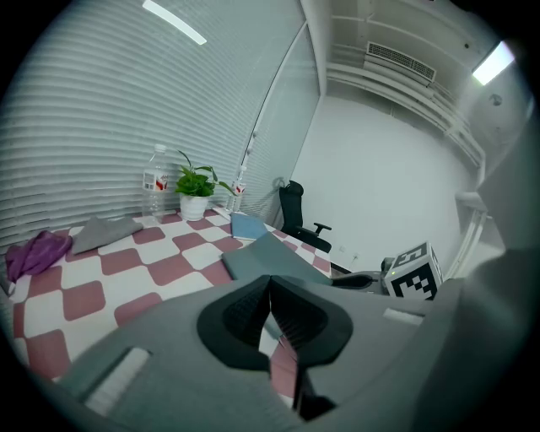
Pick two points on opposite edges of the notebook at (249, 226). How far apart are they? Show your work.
True size: about 14.3 cm
Opposite edges: (231, 225), (265, 228)
Size in the image = sqrt((265 - 231)^2 + (228 - 225)^2) = 34 px
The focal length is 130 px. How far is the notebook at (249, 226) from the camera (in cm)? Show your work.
Depth = focal length * true size / size in the image = 130 * 14.3 / 34 = 54.7 cm
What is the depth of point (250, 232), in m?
0.471
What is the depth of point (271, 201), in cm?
144.6
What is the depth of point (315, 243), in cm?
143.8
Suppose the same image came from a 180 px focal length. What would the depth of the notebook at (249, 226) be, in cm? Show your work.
Depth = focal length * true size / size in the image = 180 * 14.3 / 34 = 75.7 cm
